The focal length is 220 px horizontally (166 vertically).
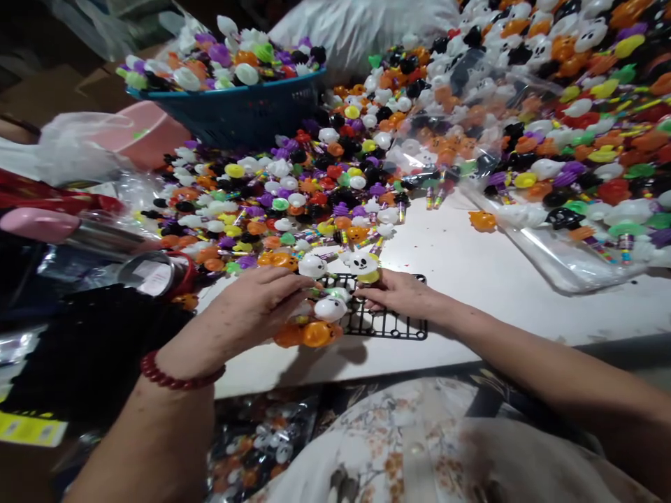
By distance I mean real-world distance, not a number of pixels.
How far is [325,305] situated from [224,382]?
0.896 ft

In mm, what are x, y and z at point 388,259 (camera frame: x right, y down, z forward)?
(96, 20, 383)

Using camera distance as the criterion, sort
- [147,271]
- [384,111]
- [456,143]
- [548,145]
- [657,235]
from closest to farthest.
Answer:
[657,235] → [548,145] → [456,143] → [384,111] → [147,271]

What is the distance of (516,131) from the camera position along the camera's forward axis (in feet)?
1.172

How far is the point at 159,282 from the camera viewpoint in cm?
52.2

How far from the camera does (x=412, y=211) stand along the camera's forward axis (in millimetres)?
417

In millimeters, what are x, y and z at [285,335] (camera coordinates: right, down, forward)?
(-53, 124, 260)

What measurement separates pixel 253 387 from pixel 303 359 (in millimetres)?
91

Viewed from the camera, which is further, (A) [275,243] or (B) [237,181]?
(B) [237,181]

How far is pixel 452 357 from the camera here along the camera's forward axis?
0.279 m

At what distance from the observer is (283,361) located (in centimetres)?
36.4

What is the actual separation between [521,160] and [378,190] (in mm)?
254

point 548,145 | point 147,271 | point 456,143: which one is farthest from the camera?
point 147,271

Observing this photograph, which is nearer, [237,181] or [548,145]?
[548,145]

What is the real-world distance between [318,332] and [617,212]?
44.1cm

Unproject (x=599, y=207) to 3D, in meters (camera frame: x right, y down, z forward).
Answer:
(0.380, -0.086, 0.259)

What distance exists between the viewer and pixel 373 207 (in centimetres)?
41.6

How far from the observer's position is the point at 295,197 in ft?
1.398

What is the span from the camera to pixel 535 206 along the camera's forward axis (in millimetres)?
328

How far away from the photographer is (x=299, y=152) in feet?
1.378

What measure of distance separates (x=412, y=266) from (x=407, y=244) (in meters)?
0.057

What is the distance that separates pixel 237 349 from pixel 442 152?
502 millimetres

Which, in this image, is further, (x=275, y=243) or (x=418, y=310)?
(x=275, y=243)
